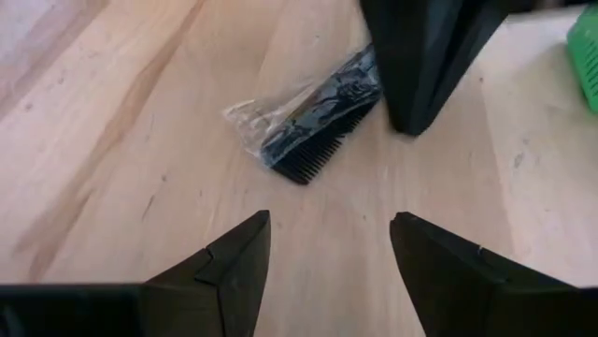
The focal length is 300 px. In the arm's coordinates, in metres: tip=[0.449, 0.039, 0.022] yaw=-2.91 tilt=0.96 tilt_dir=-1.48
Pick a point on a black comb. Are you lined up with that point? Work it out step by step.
Black comb: at (304, 143)
Where the gripper would land, going straight down: (318, 240)
Gap right in the image ≈ -0.006 m
Gap up in the image ≈ 0.047 m
Image right, in the arm's axes = (cos(yaw), sin(yaw)) = (cos(-2.91), sin(-2.91)) = (-0.973, -0.230)
Image up, in the arm's axes = (-sin(yaw), cos(yaw)) = (0.230, -0.973)
Move = gap right * image right + gap up * image up = -0.006 * (-0.973, -0.230) + 0.047 * (0.230, -0.973) = (0.017, -0.044) m
Target = tip + move = (0.449, 0.039) + (0.017, -0.044) = (0.466, -0.005) m
Length of the move = sqrt(0.017^2 + (-0.044)^2) = 0.047 m
Lined up (within 0.02 m)? 0.047 >= 0.02, so no
